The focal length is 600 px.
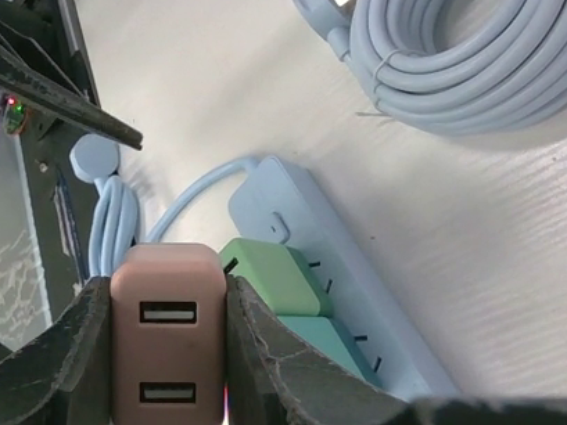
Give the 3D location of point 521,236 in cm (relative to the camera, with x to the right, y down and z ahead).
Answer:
(9.6, 1.0, 26.6)

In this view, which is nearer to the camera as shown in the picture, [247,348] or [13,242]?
[247,348]

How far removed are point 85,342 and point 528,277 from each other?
0.212 metres

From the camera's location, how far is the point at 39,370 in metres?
0.082

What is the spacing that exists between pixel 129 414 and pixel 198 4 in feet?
1.163

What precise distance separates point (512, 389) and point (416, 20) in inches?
6.50

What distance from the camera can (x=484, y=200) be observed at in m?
0.278

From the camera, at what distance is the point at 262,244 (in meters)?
0.276

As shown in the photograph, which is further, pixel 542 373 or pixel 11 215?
pixel 11 215

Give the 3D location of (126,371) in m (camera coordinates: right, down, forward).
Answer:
(-0.033, 0.034, 0.124)

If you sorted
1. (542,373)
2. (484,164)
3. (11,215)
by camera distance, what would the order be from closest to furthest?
(542,373) < (484,164) < (11,215)

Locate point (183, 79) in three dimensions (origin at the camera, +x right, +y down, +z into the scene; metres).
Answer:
(-0.072, -0.095, 0.423)

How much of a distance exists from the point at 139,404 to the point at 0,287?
501 mm

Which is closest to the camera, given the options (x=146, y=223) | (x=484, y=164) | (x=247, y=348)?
(x=247, y=348)

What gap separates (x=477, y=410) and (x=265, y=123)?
33.6cm

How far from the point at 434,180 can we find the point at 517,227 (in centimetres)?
4.3

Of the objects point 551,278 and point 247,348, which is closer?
point 247,348

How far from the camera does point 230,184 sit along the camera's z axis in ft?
1.242

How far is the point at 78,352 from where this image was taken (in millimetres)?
90

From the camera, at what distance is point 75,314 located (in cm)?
10.8

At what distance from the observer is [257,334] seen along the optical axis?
0.103 meters

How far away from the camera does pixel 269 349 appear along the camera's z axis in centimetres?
9.6

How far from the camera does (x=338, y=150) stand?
33.0 centimetres
